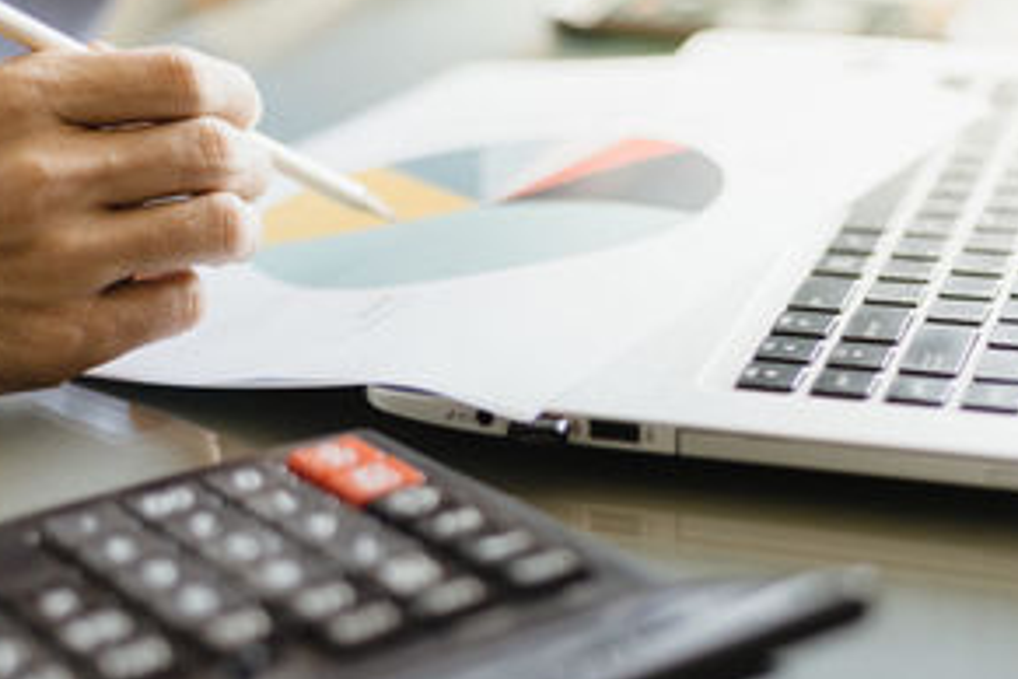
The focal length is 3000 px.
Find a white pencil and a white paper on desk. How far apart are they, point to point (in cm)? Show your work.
White pencil: pixel (61, 40), depth ≈ 77.1 cm
White paper on desk: pixel (561, 292), depth ≈ 77.0 cm
Gap across the image ≈ 14.4 cm
Depth gap = 77.1 - 77.0 = 0.1 cm
Straight-line distance = √(gap across the image² + depth gap²) = √(14.4² + 0.1²) = 14.4 cm
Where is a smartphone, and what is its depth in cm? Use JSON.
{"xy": [743, 12], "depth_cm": 105.3}
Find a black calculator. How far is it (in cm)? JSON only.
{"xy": [278, 642], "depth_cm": 58.8}
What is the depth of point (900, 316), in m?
0.735
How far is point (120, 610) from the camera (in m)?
0.598
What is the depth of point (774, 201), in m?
0.823
